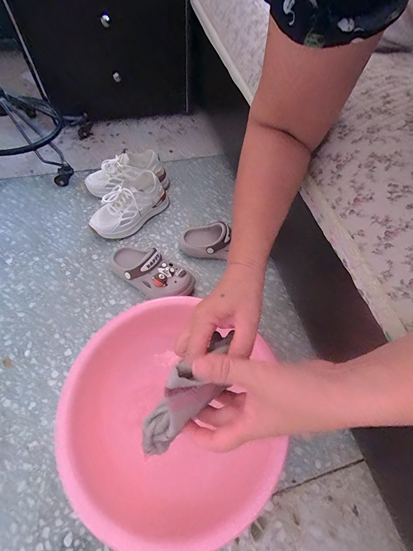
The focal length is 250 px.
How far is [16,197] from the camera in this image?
725mm

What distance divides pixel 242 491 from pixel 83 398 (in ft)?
0.875

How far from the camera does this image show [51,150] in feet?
2.734

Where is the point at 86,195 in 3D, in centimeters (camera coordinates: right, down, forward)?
(-36.0, -24.0, 75.2)

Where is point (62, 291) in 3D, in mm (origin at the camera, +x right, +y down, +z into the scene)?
(-331, 37, 578)

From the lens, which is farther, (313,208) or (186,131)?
(186,131)

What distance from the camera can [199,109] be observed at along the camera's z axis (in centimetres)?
100.5

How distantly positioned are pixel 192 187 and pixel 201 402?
0.697m

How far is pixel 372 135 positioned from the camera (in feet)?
0.855

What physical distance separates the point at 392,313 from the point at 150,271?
1.427ft

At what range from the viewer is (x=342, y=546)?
0.380 metres

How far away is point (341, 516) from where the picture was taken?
39.9cm

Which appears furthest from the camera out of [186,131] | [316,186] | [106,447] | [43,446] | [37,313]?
[186,131]

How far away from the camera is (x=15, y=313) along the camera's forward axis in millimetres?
542

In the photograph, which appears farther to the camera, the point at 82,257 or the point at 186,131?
the point at 186,131

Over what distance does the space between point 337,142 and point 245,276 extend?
18.9 cm

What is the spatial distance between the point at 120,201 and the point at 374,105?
21.47 inches

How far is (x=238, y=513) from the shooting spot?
0.321m

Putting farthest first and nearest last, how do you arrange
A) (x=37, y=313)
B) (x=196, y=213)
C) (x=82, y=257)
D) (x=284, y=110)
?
(x=196, y=213), (x=82, y=257), (x=37, y=313), (x=284, y=110)

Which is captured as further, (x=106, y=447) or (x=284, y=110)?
(x=106, y=447)

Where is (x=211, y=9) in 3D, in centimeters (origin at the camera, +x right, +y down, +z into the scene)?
(1.1, -58.6, 55.3)

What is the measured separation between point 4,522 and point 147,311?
36.9 centimetres

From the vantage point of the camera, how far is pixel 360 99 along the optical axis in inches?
11.09
